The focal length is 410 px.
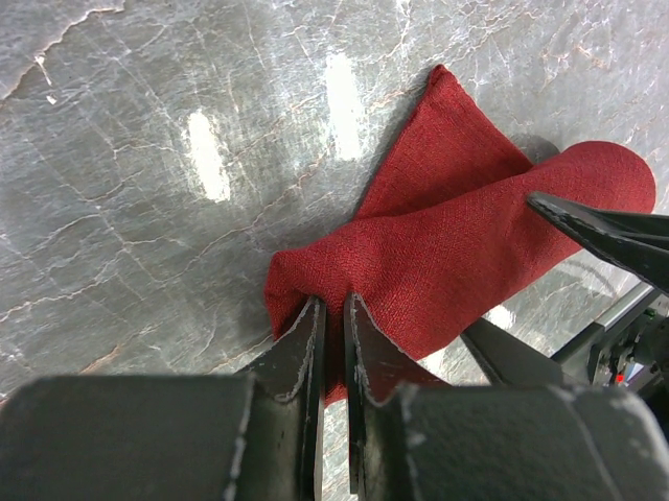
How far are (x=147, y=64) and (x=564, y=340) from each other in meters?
0.396

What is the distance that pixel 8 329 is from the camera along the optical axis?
0.389 ft

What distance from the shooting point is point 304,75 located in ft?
0.486

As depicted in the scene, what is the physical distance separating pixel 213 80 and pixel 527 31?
0.172 metres

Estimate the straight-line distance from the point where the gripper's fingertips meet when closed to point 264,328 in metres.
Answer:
0.040

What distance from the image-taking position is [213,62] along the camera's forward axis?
12.9 cm

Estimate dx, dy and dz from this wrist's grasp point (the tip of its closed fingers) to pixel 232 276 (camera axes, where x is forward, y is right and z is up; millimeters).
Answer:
(7, -39, 9)

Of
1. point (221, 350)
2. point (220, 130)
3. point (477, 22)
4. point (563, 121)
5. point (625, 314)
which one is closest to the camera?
point (220, 130)

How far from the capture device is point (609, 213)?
176mm

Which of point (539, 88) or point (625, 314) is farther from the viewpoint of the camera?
point (625, 314)

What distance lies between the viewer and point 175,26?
0.120 meters

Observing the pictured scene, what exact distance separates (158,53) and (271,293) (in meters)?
0.087

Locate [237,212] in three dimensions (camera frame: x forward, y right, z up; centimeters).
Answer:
(14.9, -3.7, 1.4)

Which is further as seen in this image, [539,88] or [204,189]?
[539,88]

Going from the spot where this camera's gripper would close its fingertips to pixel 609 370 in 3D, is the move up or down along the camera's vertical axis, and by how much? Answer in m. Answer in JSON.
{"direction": "down", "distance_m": 0.113}

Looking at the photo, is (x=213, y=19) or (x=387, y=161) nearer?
(x=213, y=19)

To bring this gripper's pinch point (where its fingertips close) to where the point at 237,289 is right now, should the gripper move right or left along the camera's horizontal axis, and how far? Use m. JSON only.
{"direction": "left", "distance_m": 0.038}

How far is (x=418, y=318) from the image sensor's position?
0.556 feet

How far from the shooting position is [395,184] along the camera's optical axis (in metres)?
0.188

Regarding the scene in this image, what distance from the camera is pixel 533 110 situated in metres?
0.237

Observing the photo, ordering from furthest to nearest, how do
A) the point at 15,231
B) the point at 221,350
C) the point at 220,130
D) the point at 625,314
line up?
1. the point at 625,314
2. the point at 221,350
3. the point at 220,130
4. the point at 15,231

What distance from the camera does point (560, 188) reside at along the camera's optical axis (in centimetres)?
20.8

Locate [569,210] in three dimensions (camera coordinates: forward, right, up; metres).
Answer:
(0.171, 0.096, 0.018)

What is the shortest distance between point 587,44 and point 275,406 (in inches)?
11.63

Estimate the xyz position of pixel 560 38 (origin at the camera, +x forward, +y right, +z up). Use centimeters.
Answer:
(23.1, 12.6, 12.2)

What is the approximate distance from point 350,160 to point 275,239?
0.151 feet

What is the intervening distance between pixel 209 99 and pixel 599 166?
0.656 feet
